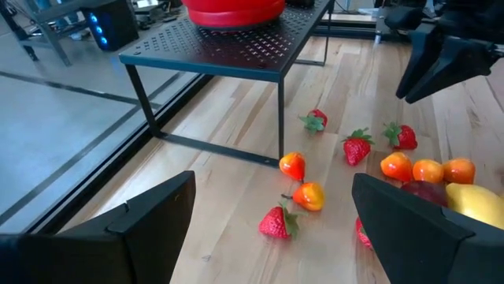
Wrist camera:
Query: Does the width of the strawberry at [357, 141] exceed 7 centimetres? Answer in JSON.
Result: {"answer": false}
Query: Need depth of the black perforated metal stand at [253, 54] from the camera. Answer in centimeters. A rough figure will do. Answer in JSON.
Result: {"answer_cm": 29}
